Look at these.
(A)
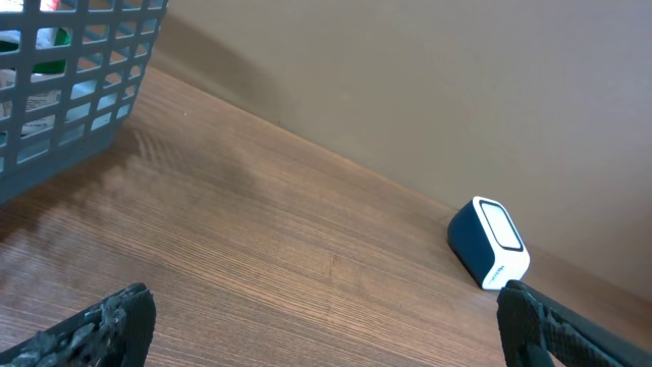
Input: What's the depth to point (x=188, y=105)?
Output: 20 inches
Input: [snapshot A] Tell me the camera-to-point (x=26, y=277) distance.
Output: 9 inches
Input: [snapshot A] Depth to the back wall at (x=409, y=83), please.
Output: 22 inches
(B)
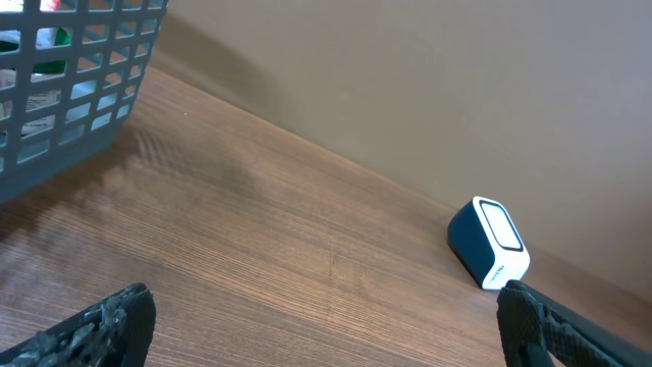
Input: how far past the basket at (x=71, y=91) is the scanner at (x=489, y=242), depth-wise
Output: 9 inches
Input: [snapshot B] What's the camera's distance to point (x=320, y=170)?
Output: 21 inches
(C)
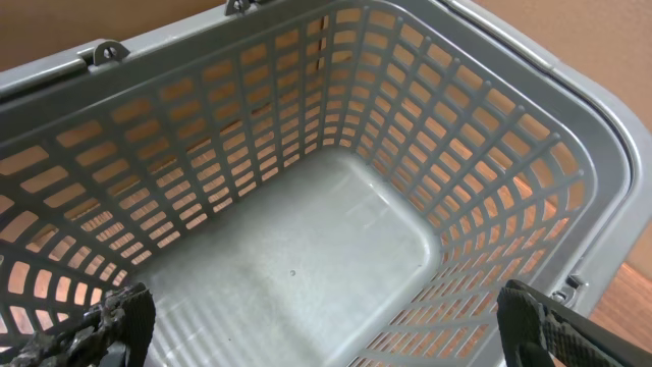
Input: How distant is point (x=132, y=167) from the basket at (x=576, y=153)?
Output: 14 inches
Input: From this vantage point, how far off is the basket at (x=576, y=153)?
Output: 10 inches
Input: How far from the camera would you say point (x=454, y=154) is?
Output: 13 inches
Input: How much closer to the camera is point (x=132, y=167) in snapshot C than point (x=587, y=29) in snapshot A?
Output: 9 inches
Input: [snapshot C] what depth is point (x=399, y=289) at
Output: 16 inches
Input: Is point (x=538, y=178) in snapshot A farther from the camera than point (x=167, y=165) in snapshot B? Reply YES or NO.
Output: YES
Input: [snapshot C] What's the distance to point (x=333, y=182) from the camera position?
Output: 18 inches
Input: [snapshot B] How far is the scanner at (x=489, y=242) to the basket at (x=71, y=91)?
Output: 20 inches
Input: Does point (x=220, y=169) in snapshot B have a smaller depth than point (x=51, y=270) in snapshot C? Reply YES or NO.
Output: NO
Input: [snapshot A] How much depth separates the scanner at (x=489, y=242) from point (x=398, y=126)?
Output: 6 inches
